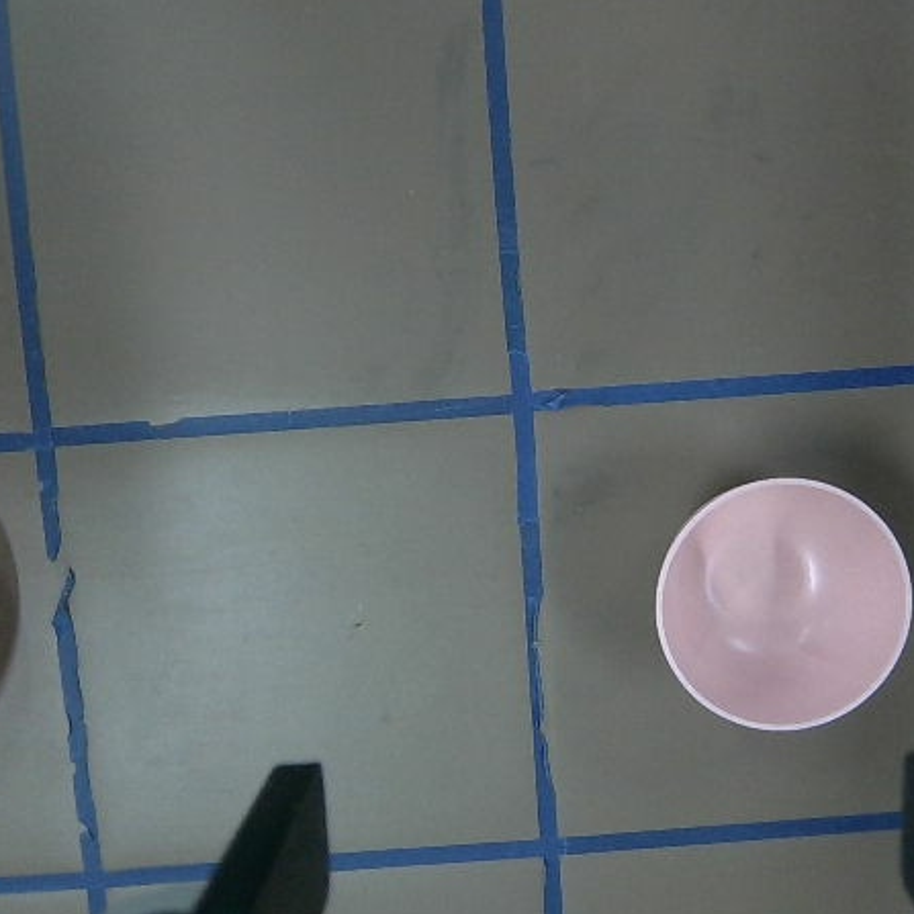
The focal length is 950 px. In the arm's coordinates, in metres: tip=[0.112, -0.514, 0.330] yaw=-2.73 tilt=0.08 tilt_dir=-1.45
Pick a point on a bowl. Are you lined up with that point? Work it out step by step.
Bowl: at (786, 577)
Spot straight below the gripper: (553, 532)
Offset right in the image ≈ 0.117 m
Offset up in the image ≈ -0.024 m
Image right, in the arm's axes = (cos(yaw), sin(yaw)) = (cos(-2.73), sin(-2.73)) = (-0.916, -0.400)
Image up, in the arm's axes = (-sin(yaw), cos(yaw)) = (0.400, -0.916)
Move = offset right × image right + offset up × image up = 0.117 × (-0.916, -0.400) + (-0.024) × (0.400, -0.916) = (-0.117, -0.025) m
Target = tip + move = (0.112, -0.514) + (-0.117, -0.025) = (-0.005, -0.539) m
Length of the move = √((-0.117)² + (-0.025)²) = 0.120 m
Lined up (within 0.02 m)? 0.120 ≥ 0.02, so no
